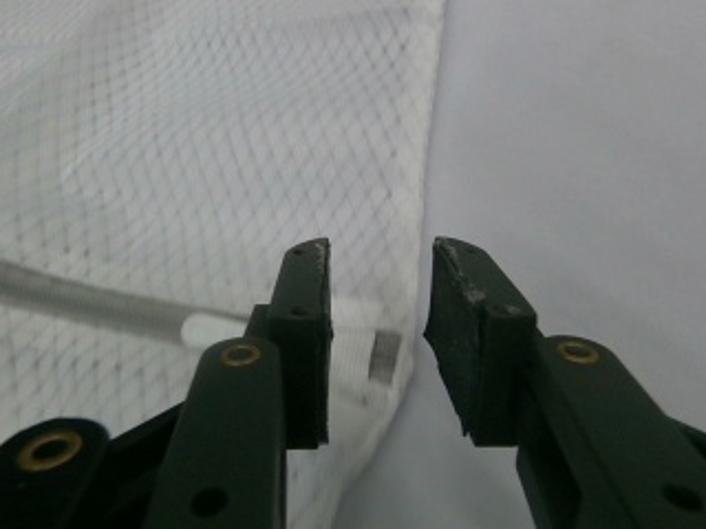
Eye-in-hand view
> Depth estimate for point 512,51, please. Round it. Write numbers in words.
seven inches
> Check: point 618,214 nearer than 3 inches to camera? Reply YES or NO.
NO
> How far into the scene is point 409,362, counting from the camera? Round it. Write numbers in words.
five inches
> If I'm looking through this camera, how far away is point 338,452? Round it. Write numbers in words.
five inches
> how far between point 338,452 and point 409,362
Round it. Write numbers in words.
one inch
